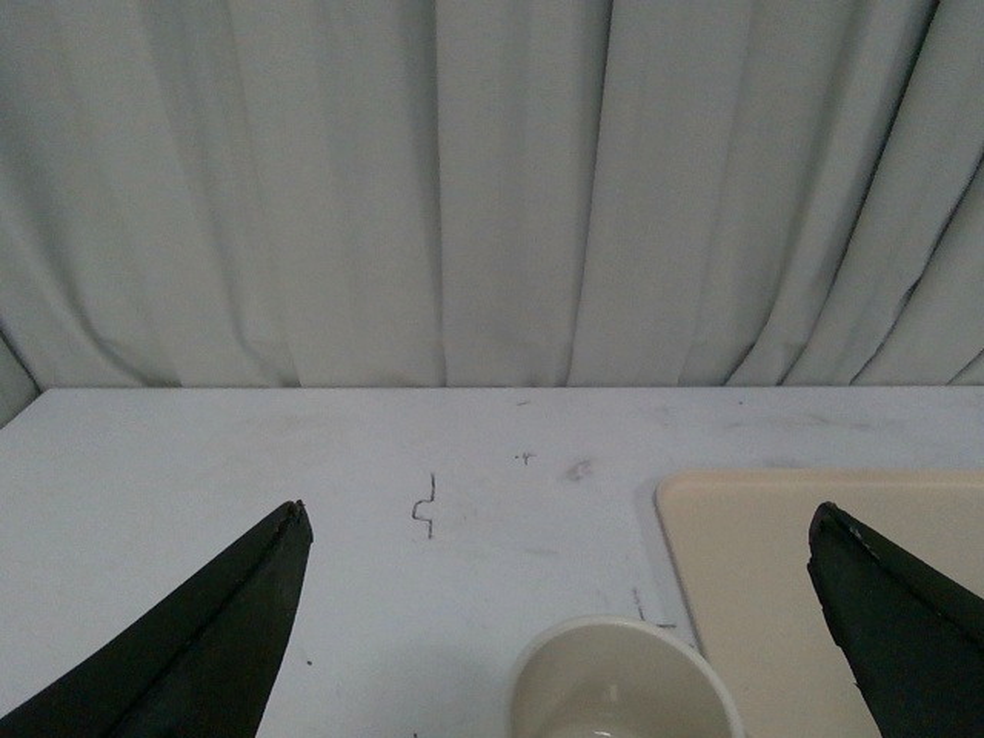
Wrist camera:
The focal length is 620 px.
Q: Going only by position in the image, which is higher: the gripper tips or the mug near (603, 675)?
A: the gripper tips
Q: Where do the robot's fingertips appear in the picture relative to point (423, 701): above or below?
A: above
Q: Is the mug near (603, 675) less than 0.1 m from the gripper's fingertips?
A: nope
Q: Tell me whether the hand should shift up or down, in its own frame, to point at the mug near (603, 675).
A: down
